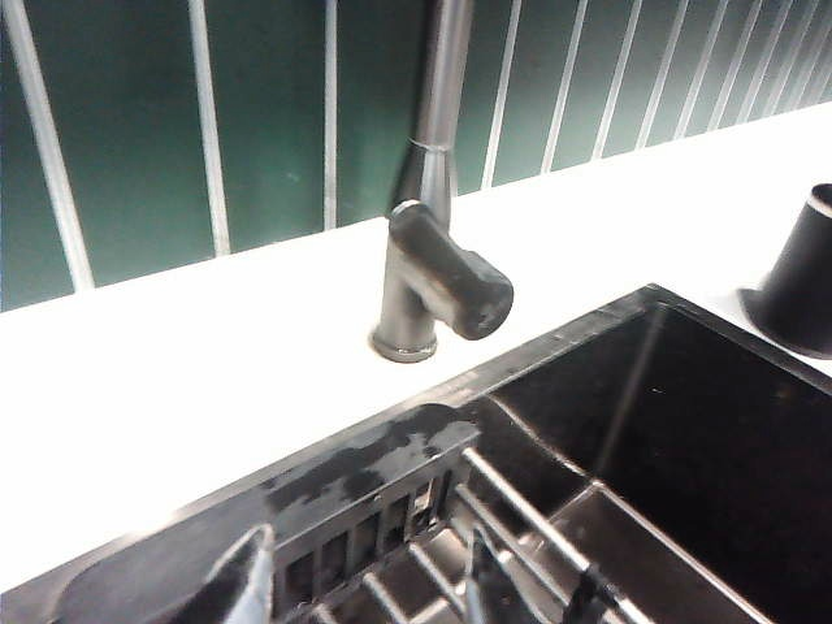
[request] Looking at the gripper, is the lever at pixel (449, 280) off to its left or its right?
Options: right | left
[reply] right
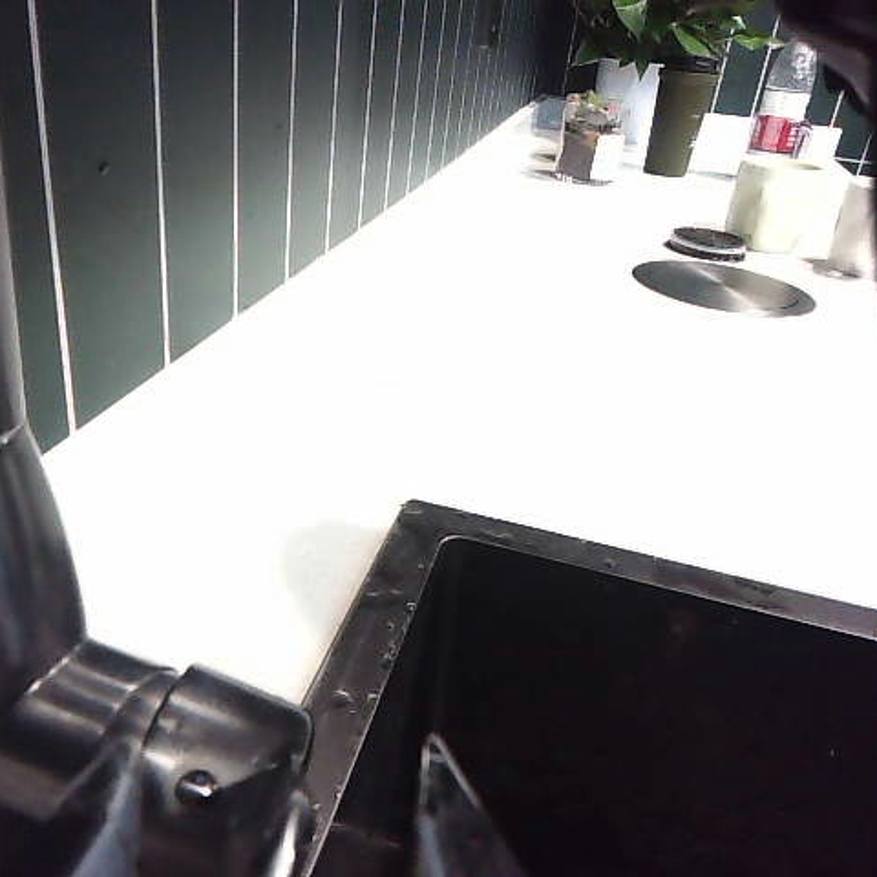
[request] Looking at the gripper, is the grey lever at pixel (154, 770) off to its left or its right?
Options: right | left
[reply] left
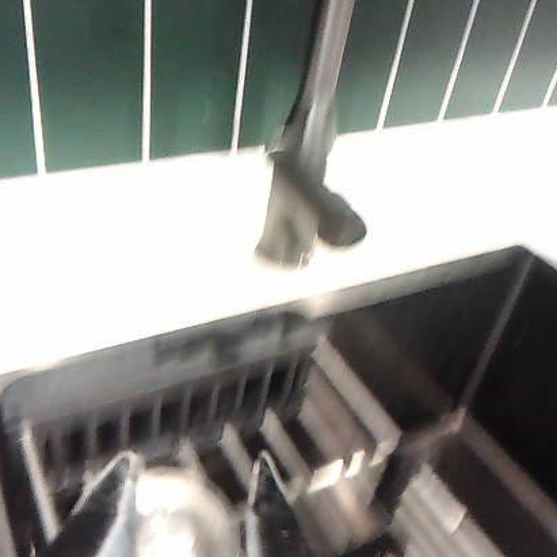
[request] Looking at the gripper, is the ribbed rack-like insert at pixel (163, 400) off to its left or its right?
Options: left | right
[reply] left
